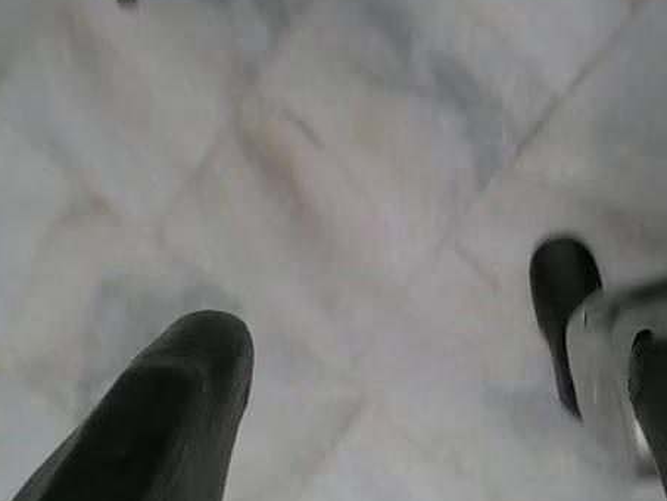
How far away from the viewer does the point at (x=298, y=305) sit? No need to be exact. It's 67 centimeters away.
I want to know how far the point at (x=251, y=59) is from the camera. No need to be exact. Maybe 67 centimeters.
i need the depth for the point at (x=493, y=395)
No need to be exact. Around 62 centimeters.
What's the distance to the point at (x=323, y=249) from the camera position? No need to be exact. Maybe 66 centimeters.
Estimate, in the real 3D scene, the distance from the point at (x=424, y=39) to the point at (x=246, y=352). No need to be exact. Roughly 59 centimeters.
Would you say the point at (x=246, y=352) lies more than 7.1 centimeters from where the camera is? Yes
